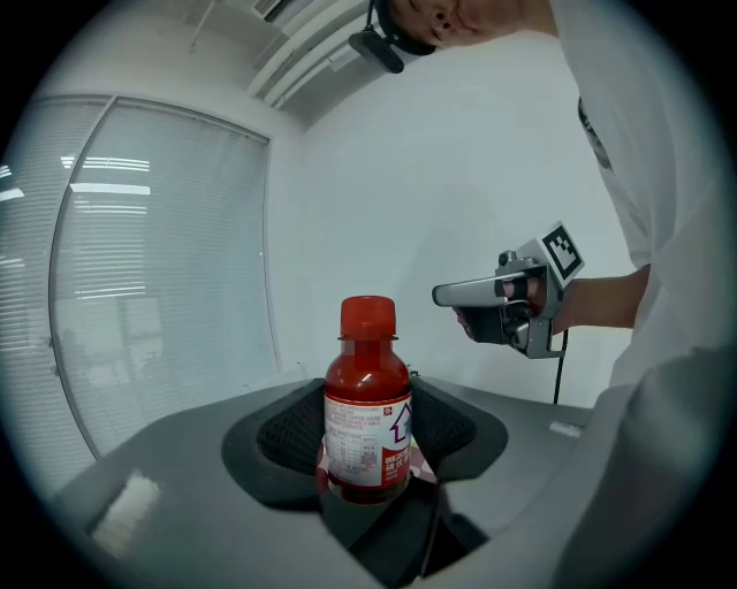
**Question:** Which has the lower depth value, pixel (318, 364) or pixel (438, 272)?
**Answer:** Pixel (438, 272)

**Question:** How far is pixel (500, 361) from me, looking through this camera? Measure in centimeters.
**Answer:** About 53.5 cm

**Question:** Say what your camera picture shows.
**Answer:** It is a fisheye view of a red-capped bottle between black gripper fingers, with a person holding a handheld device in a white-walled room.

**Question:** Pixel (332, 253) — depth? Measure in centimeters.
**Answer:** About 96.1 cm

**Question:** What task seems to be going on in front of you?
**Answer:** A bottle seems to be being gripped or handled with a black gripper.

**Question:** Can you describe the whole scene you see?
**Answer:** A bottle with a red cap and a printed label stands between black gripper fingers above a grey surface. To the right, a person in a white top holds a metallic device bearing a black-and-white square marker. Behind them are a plain white wall and, on the left, large glass panes with blinds.

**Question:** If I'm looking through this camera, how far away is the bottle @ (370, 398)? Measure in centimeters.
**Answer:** About 7.6 cm

